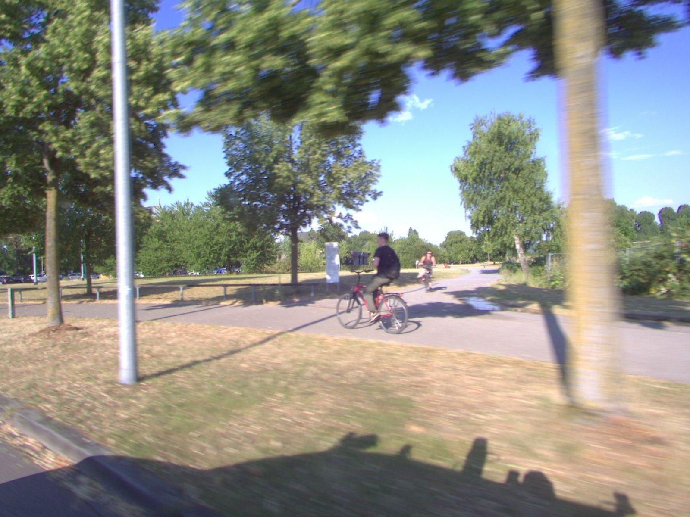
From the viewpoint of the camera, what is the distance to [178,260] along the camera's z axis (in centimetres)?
5597

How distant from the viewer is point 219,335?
338 inches

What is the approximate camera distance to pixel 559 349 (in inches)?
253

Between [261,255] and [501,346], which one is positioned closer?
[501,346]

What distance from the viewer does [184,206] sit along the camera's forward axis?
175 feet

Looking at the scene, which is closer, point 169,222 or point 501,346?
point 501,346

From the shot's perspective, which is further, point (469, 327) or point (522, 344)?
point (469, 327)

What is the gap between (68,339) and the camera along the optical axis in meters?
8.23

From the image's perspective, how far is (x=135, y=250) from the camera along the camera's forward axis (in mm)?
5138

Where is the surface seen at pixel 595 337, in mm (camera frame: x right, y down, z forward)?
(1863, 569, 3232)

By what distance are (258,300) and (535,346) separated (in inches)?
386

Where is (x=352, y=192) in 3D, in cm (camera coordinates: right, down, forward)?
(27, -240, 1604)

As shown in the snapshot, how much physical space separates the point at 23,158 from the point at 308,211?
9616mm

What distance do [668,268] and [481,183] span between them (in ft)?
49.9

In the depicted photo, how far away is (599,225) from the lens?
129 inches

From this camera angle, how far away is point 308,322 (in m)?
9.99

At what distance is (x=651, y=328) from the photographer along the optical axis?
791 centimetres

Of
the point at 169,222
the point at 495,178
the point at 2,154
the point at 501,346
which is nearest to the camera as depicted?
the point at 501,346

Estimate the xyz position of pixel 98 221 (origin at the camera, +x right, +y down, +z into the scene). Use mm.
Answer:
(-11524, -1677, 19289)

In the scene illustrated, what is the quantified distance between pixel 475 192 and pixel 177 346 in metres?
27.7

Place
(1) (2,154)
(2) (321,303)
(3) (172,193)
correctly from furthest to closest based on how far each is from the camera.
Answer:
(2) (321,303) → (3) (172,193) → (1) (2,154)

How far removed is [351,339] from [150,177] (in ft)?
17.5

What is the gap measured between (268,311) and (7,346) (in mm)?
6184
